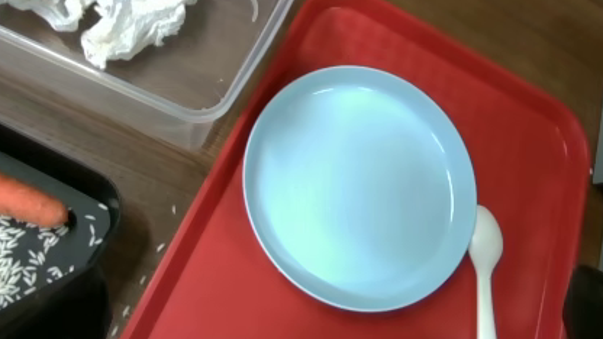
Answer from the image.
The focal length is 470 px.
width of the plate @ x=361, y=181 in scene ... 182 millimetres
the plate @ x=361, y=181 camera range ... 369 millimetres
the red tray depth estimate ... 305 millimetres
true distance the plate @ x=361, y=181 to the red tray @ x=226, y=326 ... 141 millimetres
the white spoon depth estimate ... 379 millimetres
